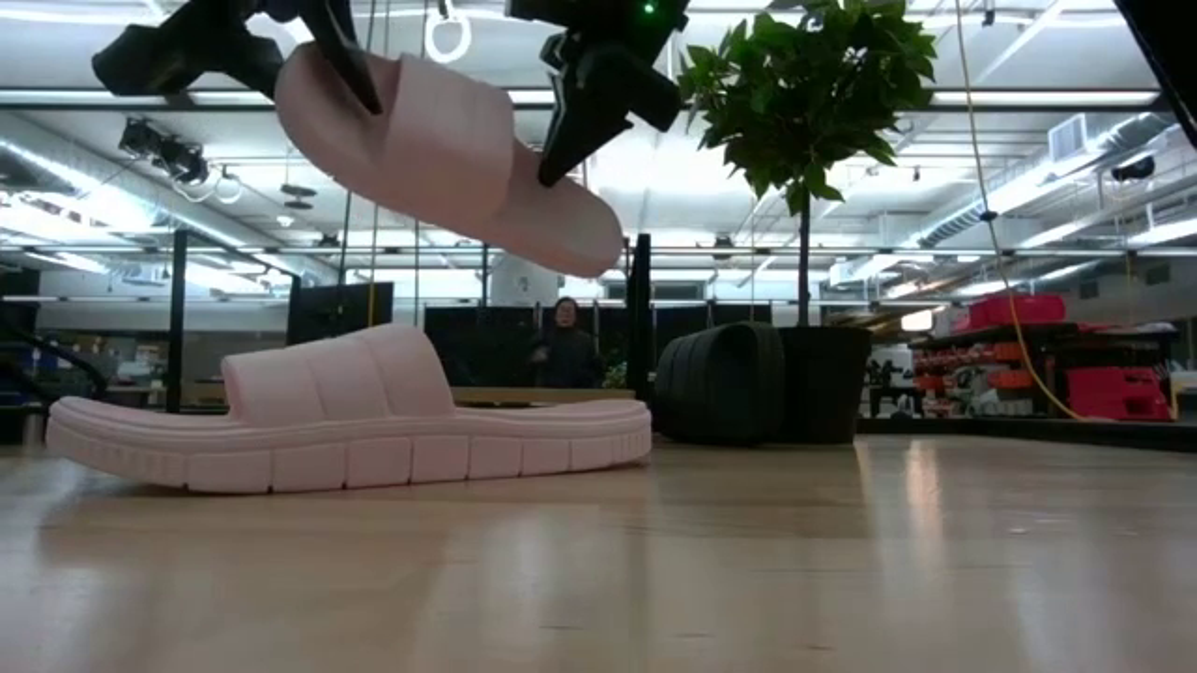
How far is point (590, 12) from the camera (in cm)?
39.3
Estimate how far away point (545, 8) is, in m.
0.389
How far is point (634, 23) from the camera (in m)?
0.402
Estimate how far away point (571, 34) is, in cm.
44.0
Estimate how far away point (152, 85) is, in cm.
34.1
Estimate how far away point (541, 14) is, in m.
0.390
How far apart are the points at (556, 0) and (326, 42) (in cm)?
13.8
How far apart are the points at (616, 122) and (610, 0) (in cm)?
7.6
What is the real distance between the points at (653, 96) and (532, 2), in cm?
10.4
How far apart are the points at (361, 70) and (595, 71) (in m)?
0.129
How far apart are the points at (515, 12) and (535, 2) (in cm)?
1.8
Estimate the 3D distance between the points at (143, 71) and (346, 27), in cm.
10.4
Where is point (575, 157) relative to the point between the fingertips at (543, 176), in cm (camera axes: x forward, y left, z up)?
-1.3, -2.5, 1.0
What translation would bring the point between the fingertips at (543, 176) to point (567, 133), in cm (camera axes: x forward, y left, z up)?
-2.5, -2.0, 2.4
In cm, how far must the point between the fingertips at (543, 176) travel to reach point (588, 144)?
4.4
